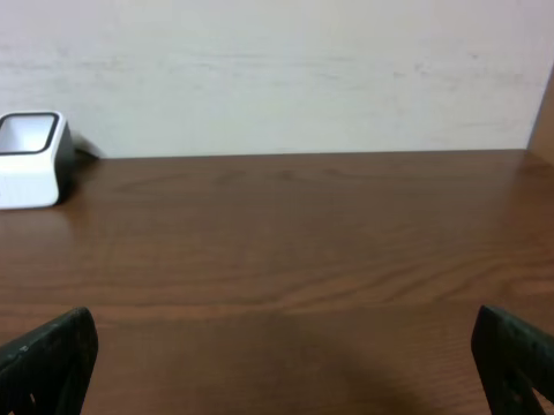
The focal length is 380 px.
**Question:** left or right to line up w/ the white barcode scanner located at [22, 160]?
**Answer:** left

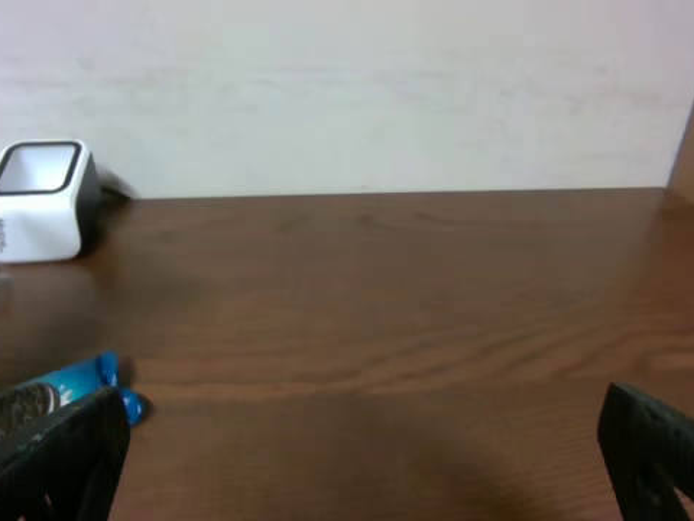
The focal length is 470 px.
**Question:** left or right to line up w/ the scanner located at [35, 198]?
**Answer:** left

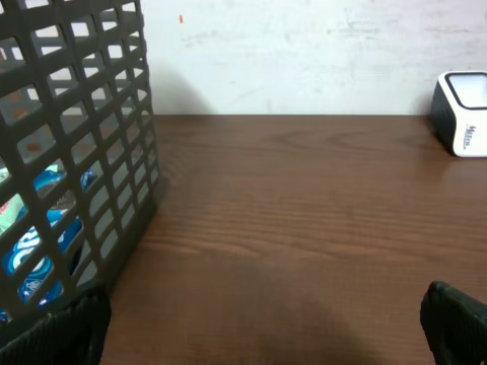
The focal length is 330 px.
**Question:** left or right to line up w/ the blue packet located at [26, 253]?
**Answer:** left

